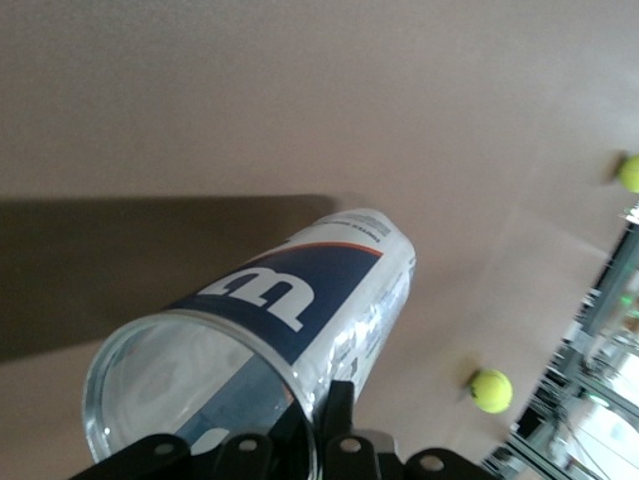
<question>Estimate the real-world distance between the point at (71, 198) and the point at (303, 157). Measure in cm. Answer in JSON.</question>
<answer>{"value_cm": 12.5}</answer>
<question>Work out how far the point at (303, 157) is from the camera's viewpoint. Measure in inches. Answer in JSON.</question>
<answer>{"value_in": 11.2}</answer>
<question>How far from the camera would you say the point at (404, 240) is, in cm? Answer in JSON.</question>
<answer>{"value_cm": 26.9}</answer>
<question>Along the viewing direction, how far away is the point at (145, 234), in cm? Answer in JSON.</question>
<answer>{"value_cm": 23.8}</answer>
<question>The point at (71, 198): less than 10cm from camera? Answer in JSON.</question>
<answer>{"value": false}</answer>
